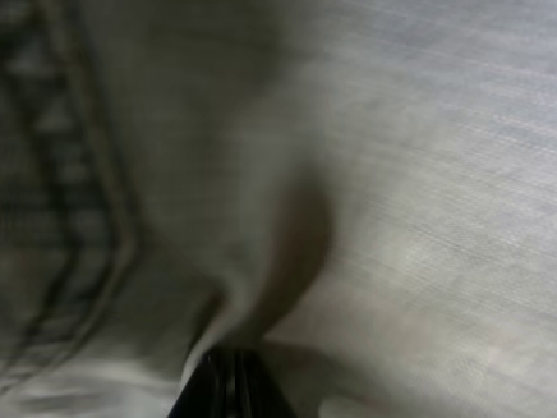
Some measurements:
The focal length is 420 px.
The point at [538, 267] is at a depth of 8 centimeters.
Out of the point at [396, 78] and the point at [176, 210], the one further from the camera is the point at [176, 210].
Along the camera's viewing axis, the point at [173, 214] is 10 centimeters out.
The distance between the lens and the point at [336, 212] is 9 centimeters.
The camera is separated from the point at [268, 334] by 10 centimeters.
In camera coordinates, the point at [105, 194] has a depth of 10 centimeters.
